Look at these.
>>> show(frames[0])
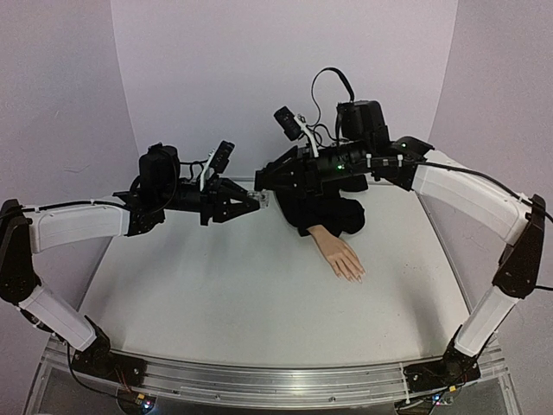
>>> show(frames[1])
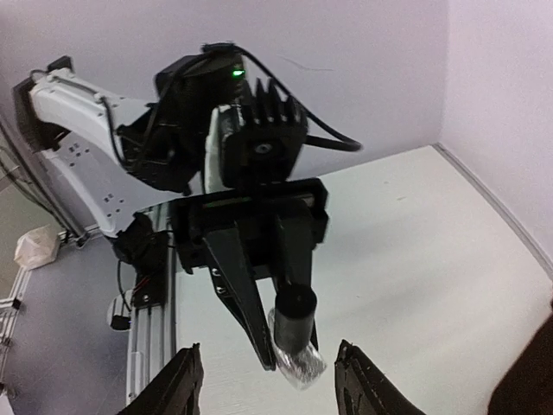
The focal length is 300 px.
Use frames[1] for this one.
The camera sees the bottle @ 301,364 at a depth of 12.0 cm.
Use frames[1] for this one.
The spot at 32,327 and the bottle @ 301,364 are 77.4 cm apart.
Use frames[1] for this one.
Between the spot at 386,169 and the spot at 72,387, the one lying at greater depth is the spot at 386,169.
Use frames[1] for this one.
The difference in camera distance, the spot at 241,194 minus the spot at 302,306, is 7.8 cm.
